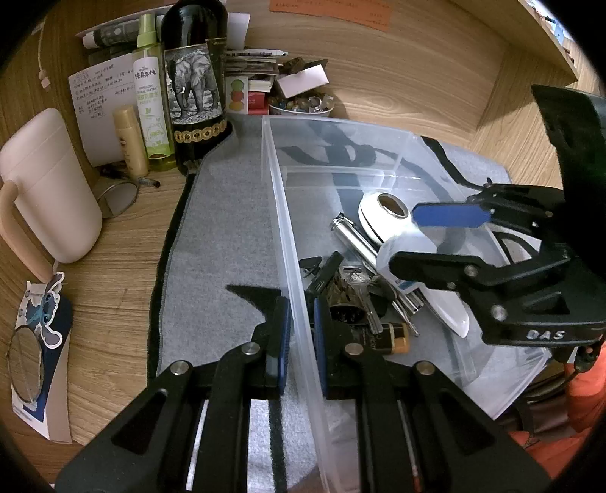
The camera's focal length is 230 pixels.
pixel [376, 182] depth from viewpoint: 261 mm
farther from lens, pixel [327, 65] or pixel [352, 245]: pixel [327, 65]
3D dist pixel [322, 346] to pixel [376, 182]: 228 mm
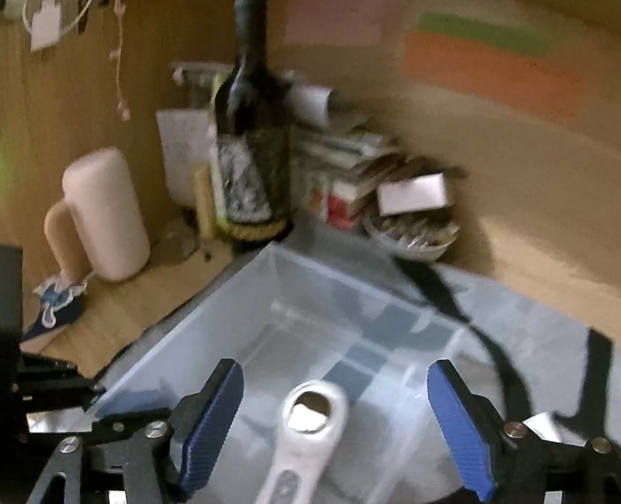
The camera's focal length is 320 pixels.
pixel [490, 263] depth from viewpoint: 372 mm
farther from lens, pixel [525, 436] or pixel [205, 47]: pixel [205, 47]
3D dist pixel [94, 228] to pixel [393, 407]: 349 mm
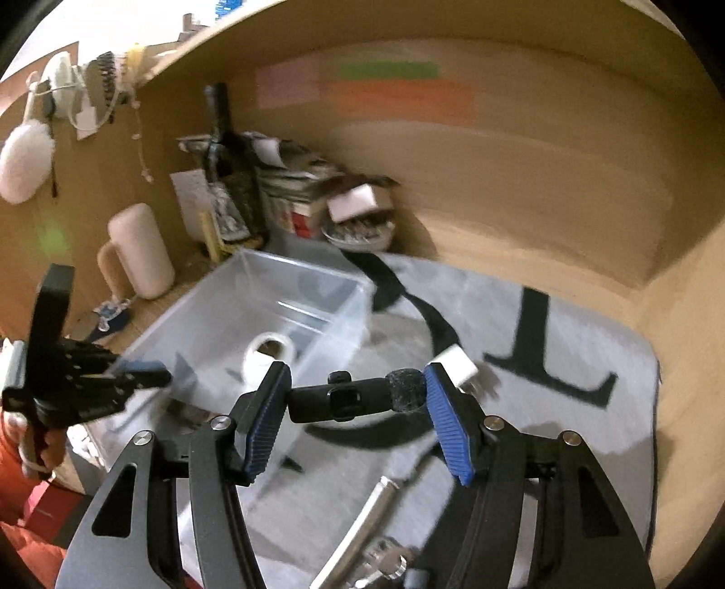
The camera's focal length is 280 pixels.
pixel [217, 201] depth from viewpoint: 323 mm
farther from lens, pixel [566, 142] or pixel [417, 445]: pixel [566, 142]
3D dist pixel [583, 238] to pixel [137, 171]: 699 mm
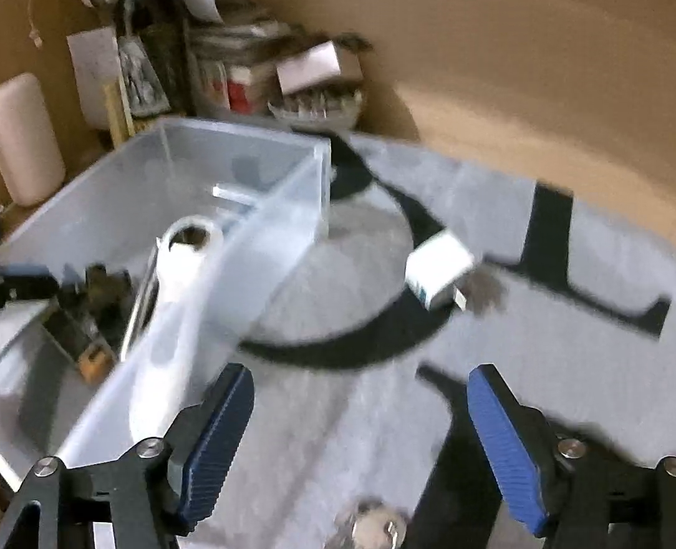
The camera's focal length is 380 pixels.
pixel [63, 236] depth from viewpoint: 227 mm
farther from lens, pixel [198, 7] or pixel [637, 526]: pixel [198, 7]
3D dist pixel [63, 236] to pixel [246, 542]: 233 mm
